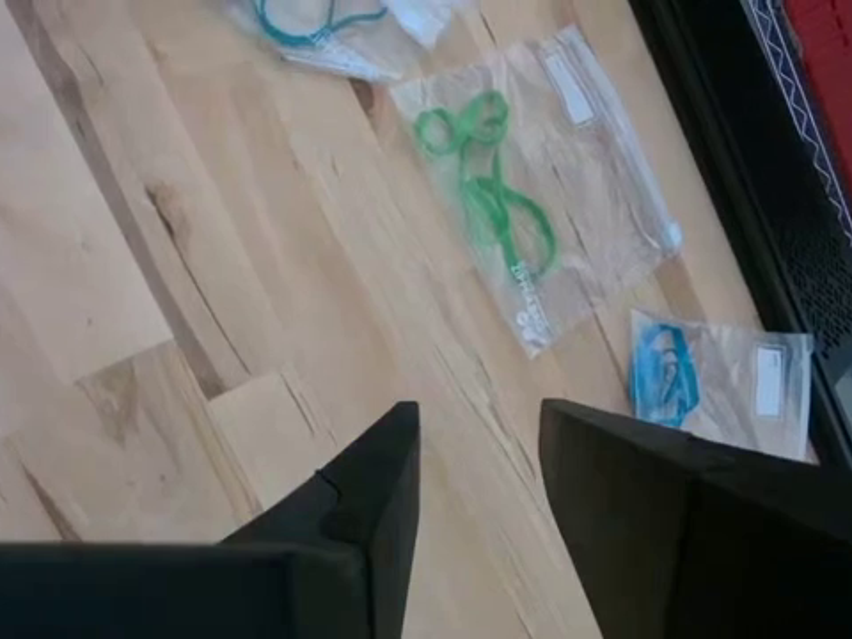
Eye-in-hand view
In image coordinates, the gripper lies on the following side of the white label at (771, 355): left.
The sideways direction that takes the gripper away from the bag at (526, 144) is left.
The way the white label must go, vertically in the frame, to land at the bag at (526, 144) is up.
